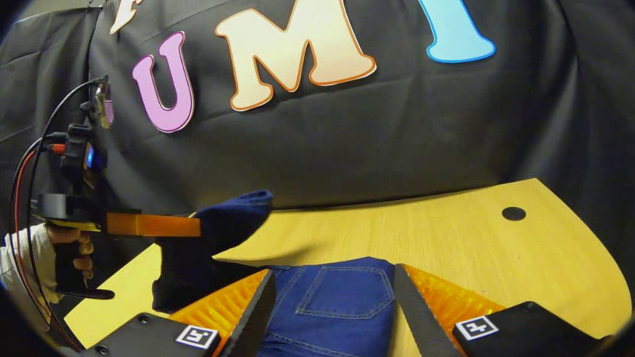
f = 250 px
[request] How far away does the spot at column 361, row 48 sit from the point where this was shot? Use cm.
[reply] The camera is 43.3 cm from the spot at column 361, row 48.
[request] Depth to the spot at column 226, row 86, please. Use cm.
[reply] That's 52.7 cm.
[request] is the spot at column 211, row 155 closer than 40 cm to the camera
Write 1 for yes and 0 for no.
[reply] 0
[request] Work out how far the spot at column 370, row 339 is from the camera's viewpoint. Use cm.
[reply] That's 21.7 cm.
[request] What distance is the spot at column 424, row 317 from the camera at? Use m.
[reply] It's 0.083 m away.
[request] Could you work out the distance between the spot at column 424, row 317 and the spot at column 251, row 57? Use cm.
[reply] Straight line: 59.5 cm.
